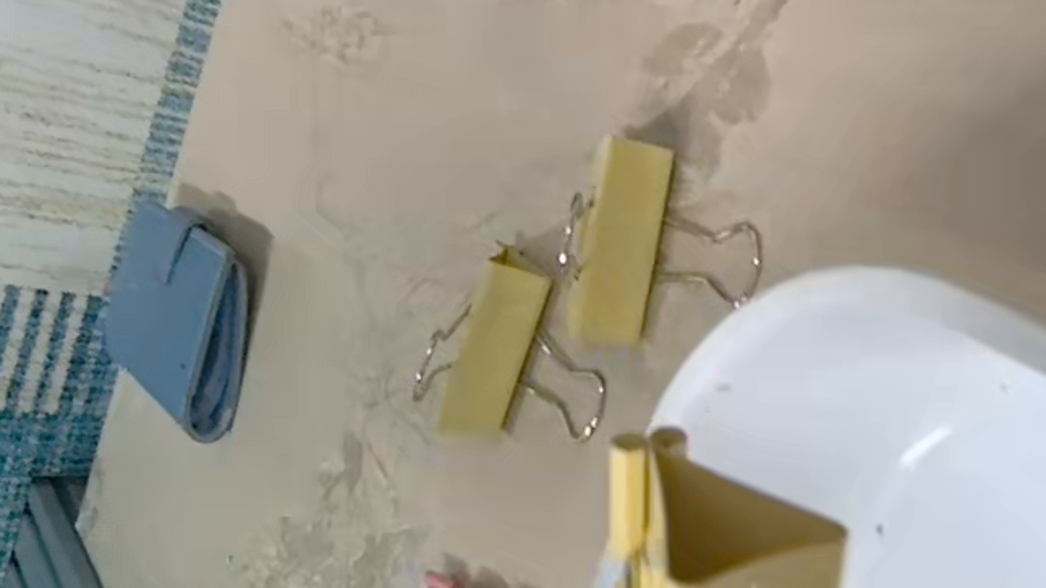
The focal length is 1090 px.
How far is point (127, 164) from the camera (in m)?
0.599
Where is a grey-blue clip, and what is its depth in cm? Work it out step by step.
Pixel: (174, 315)
Edge pixels: (160, 404), (201, 218)
Apparent span = √((201 − 160)² + (404 − 218)²) = 190 px
Actual span ≈ 8.0 cm
Depth = focal length × actual span / apparent span = 1090 × 8.0 / 190 = 45.9 cm
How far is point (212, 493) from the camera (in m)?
0.472
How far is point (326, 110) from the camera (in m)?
0.445
